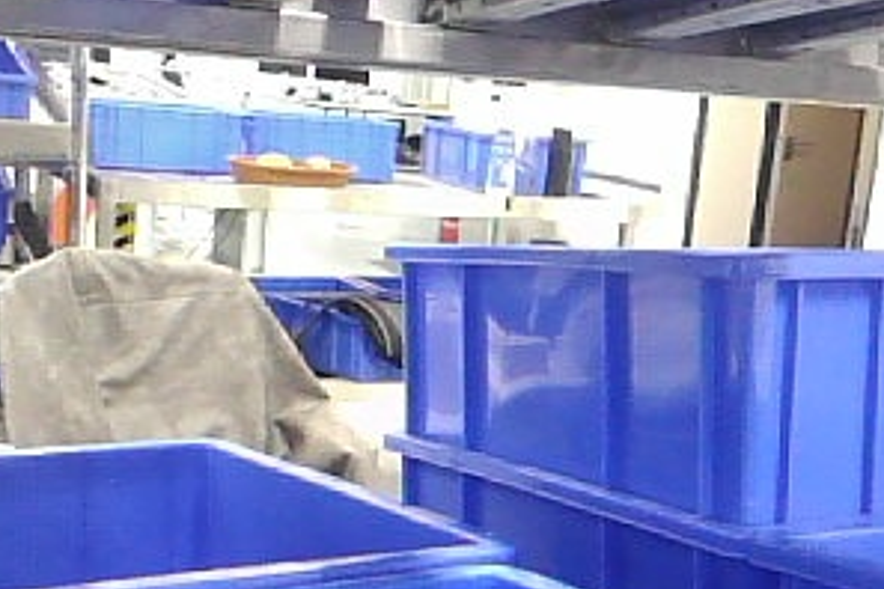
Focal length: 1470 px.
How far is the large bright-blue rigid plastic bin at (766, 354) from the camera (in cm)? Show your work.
Physical size ≈ 15.0 cm
Endpoints: (765, 521), (767, 254)
Apparent size = sqrt((767 - 765)^2 + (521 - 254)^2) = 267 px
Depth = focal length * physical size / apparent size = 1470 * 15.0 / 267 = 82.6 cm
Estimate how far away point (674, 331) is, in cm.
86.1
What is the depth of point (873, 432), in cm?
86.0
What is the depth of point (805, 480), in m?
0.838
